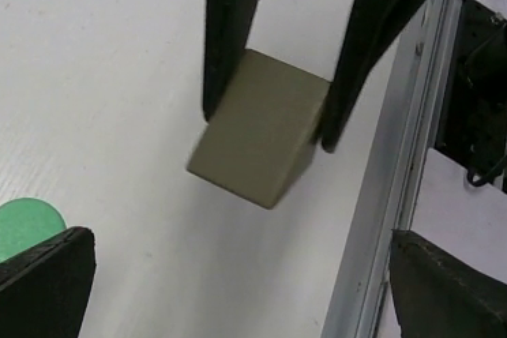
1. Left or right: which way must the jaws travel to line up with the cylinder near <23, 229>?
Left
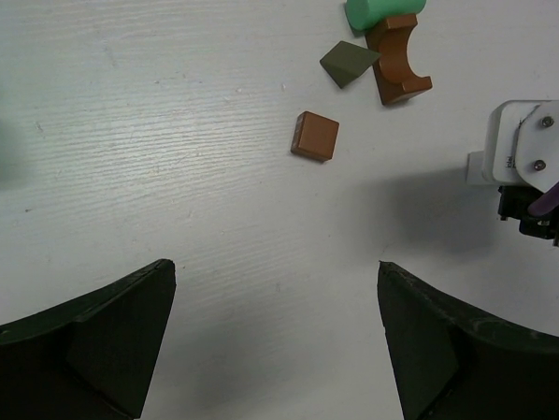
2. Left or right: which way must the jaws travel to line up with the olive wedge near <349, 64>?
Right
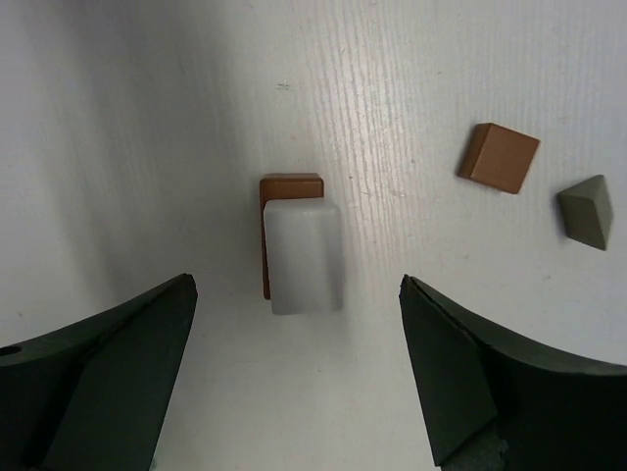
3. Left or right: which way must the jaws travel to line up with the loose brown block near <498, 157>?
Right
